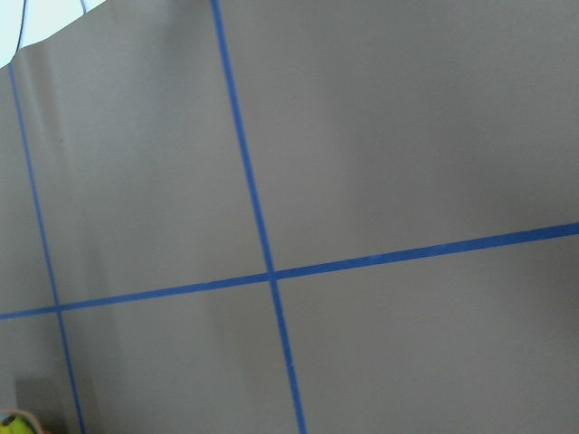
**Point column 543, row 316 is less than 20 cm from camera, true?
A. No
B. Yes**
A

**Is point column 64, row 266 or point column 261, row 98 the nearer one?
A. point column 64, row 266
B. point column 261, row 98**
B

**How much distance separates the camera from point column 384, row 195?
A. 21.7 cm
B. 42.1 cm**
B

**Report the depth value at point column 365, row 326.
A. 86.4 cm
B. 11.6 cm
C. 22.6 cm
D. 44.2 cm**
D

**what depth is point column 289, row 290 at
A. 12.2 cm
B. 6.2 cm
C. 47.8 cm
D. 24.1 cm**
C

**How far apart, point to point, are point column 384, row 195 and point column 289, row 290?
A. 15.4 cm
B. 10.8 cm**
A

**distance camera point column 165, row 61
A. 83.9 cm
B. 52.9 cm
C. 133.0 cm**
B

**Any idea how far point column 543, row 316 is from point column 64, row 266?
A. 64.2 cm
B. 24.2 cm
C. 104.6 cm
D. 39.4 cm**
A

